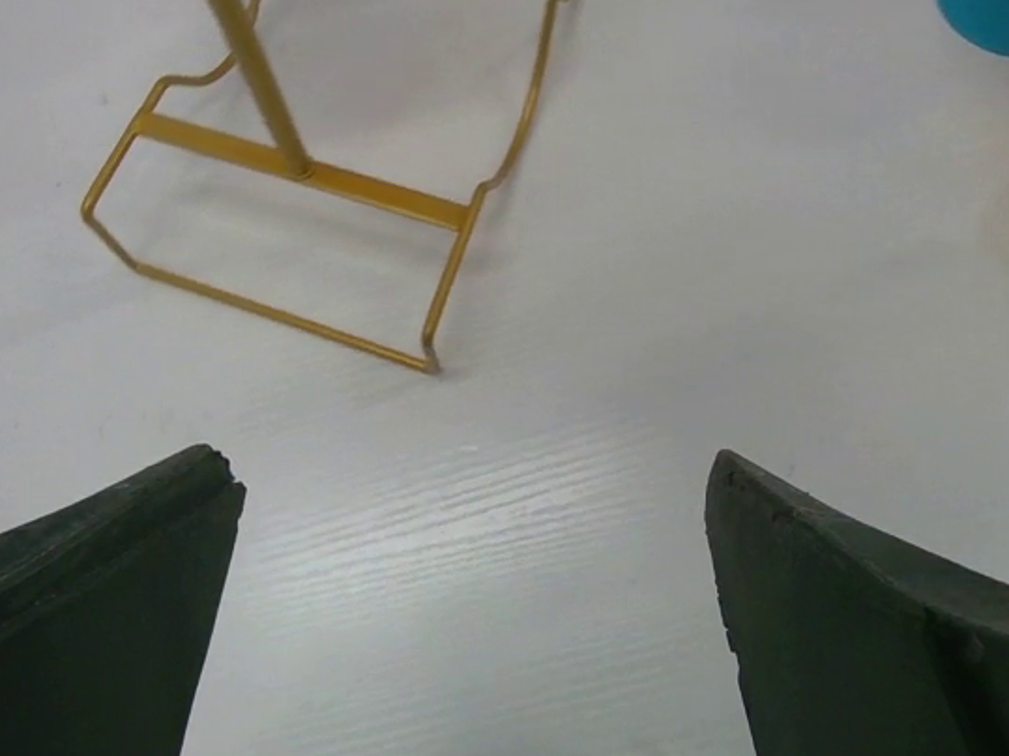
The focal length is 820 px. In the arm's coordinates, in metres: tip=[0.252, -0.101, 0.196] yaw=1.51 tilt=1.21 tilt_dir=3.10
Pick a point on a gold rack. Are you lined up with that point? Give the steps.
Gold rack: at (279, 159)
Spot straight below the gripper: (509, 559)
Gap right in the image ≈ -0.089 m
Gap up in the image ≈ 0.153 m
Image right, in the arm's axes = (cos(yaw), sin(yaw)) = (cos(1.51), sin(1.51)) = (0.061, 0.998)
Image up, in the arm's axes = (-sin(yaw), cos(yaw)) = (-0.998, 0.061)
Move = gap right × image right + gap up × image up = -0.089 × (0.061, 0.998) + 0.153 × (-0.998, 0.061) = (-0.158, -0.079) m
Target = tip + move = (0.252, -0.101) + (-0.158, -0.079) = (0.094, -0.180) m
Length of the move = √((-0.158)² + (-0.079)²) = 0.177 m
Lined up (within 0.02 m)? 0.177 ≥ 0.02, so no
